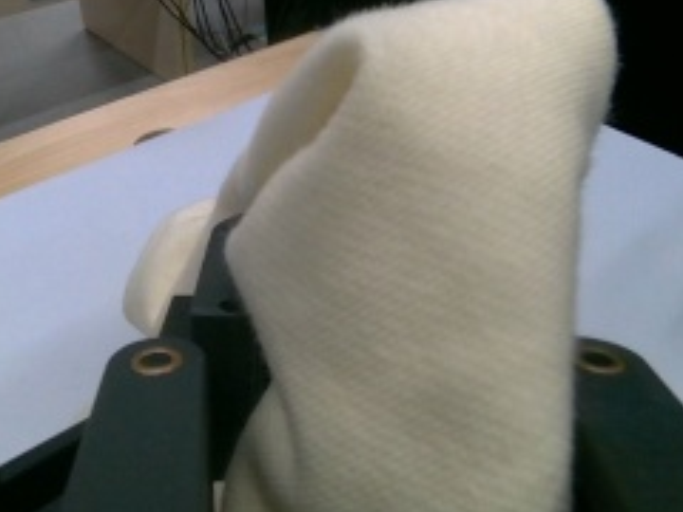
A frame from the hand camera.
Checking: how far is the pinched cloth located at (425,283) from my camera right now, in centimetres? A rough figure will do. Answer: Looks like 6 centimetres.
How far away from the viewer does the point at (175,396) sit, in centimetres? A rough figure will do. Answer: About 7 centimetres from the camera.
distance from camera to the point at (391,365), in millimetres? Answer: The point at (391,365) sits about 64 millimetres away.
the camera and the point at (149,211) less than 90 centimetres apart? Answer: Yes
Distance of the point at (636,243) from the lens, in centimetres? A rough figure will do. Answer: It's 38 centimetres away.
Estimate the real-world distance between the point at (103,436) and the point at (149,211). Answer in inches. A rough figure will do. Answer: Roughly 12 inches in a straight line.
